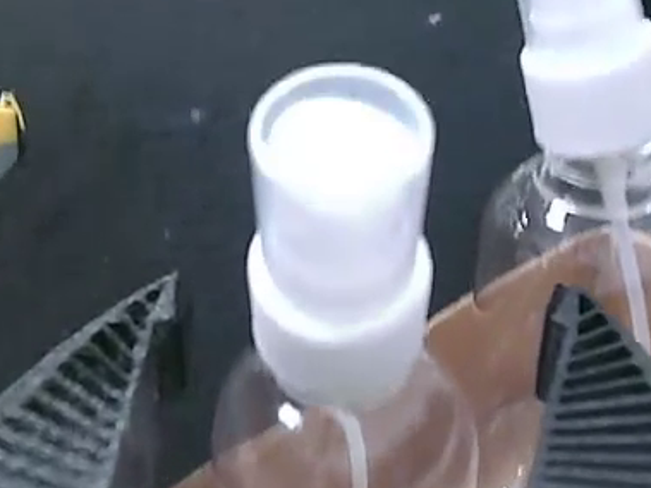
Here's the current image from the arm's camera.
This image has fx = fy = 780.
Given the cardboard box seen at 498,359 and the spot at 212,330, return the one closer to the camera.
the cardboard box seen at 498,359
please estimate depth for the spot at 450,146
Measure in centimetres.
That's 33.9 centimetres.
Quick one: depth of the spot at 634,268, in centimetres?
It's 15.8 centimetres away.
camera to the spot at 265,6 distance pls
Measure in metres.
Estimated at 0.453 metres.
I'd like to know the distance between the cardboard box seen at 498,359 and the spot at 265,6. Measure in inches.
Just about 12.3 inches.
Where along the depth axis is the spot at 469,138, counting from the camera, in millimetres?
About 342 millimetres from the camera.
